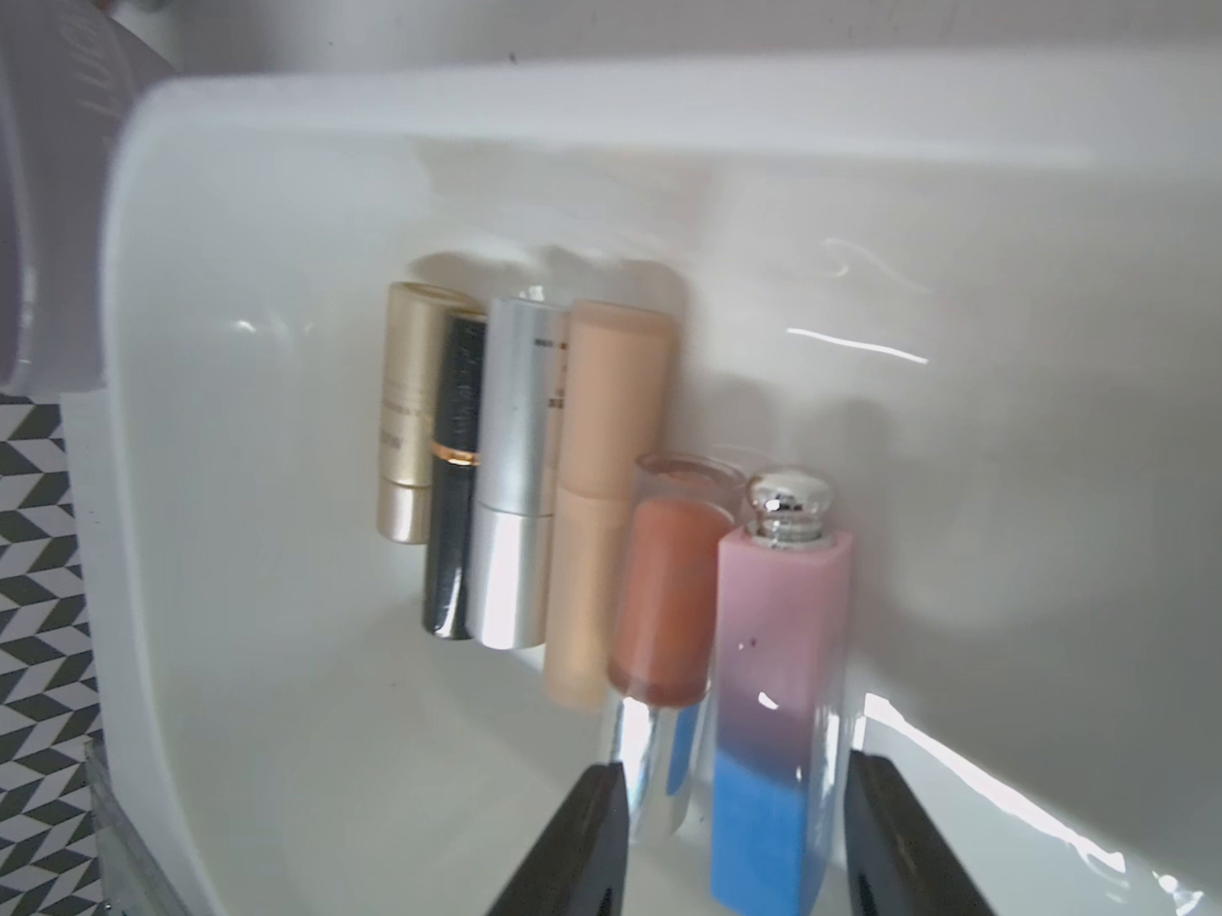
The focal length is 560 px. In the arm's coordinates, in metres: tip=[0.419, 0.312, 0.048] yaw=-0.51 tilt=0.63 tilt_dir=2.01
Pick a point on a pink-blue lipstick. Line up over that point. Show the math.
Pink-blue lipstick: pixel (775, 702)
Spot straight below the gripper: (738, 768)
Gap right in the image ≈ 0.007 m
Gap up in the image ≈ 0.014 m
Image right, in the arm's axes = (cos(yaw), sin(yaw)) = (cos(-0.51), sin(-0.51)) = (0.873, -0.488)
Image up, in the arm's axes = (-sin(yaw), cos(yaw)) = (0.488, 0.873)
Move = gap right · image right + gap up · image up = 0.007 · (0.873, -0.488) + 0.014 · (0.488, 0.873) = (0.013, 0.009) m
Target = tip + move = (0.419, 0.312) + (0.013, 0.009) = (0.432, 0.321) m
Distance to move = √(0.013² + 0.009²) = 0.016 m
Already lined up (within 0.02 m)? 0.016 < 0.02, so yes
